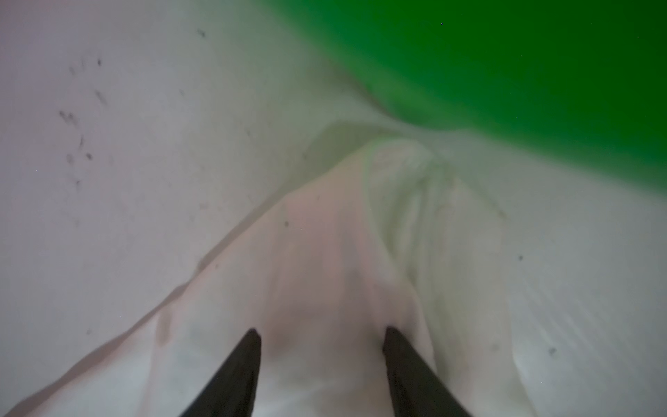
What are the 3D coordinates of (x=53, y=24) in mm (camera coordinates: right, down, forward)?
(-176, -113, 153)

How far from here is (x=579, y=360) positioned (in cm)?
8.8

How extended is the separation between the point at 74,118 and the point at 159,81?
6.4 cm

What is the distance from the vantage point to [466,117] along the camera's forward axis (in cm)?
10.0

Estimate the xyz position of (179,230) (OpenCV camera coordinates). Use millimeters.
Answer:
(-76, 12, 125)

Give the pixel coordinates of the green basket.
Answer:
[505, 73]

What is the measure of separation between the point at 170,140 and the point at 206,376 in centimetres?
11.8

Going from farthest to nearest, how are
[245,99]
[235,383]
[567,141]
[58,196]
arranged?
[58,196] > [245,99] > [567,141] > [235,383]

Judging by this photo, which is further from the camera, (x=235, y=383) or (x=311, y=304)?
(x=311, y=304)

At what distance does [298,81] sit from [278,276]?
9.1 centimetres

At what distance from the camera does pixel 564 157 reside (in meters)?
0.092

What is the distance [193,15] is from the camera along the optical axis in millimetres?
131

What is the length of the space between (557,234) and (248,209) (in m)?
0.132

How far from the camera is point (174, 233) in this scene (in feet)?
0.413

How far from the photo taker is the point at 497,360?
9.4 centimetres

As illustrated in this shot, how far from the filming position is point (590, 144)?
0.091 m

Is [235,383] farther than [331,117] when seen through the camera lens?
No

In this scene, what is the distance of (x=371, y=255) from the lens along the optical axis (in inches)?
4.16
